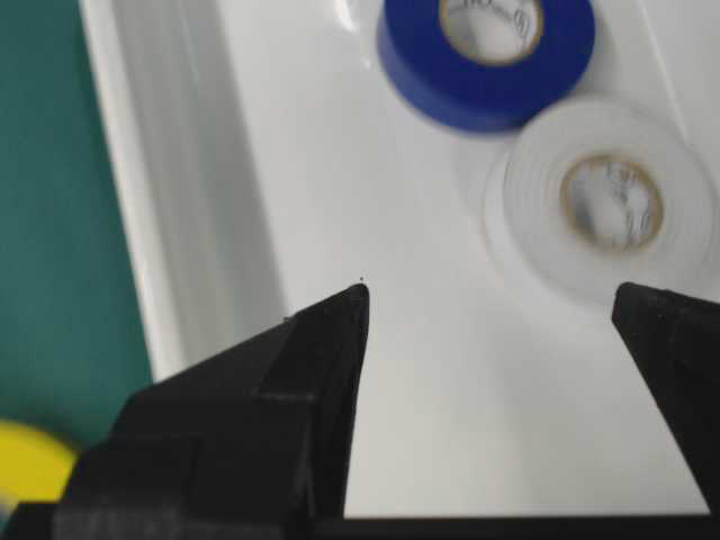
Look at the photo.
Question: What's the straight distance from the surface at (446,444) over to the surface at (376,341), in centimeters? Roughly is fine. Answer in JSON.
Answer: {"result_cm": 4}

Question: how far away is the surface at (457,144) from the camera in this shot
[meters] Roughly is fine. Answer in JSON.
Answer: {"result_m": 0.26}

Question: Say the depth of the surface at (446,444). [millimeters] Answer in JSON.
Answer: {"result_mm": 241}

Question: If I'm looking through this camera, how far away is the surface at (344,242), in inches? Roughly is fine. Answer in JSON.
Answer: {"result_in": 10}

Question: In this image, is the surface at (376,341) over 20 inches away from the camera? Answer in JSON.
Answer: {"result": false}

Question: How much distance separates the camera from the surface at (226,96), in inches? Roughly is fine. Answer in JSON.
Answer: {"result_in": 10}

